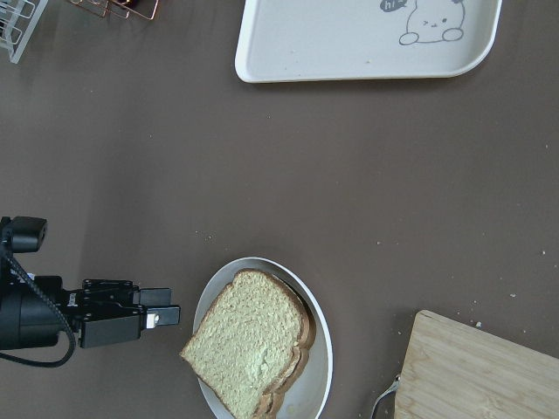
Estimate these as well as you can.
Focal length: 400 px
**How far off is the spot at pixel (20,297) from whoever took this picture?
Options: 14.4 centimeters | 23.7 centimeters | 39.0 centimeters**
39.0 centimeters

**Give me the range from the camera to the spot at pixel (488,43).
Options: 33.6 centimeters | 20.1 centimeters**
33.6 centimeters

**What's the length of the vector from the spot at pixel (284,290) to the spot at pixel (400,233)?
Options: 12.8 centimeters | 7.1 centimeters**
12.8 centimeters

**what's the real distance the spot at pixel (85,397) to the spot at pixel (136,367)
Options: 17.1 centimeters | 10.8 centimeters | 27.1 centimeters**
17.1 centimeters

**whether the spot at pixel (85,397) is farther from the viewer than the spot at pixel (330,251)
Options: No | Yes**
Yes

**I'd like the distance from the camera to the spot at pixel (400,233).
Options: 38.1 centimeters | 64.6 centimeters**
38.1 centimeters

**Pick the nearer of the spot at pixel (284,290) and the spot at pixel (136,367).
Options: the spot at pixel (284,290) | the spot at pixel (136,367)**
the spot at pixel (284,290)

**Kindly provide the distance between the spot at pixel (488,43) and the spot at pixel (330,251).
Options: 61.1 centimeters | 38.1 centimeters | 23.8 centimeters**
23.8 centimeters

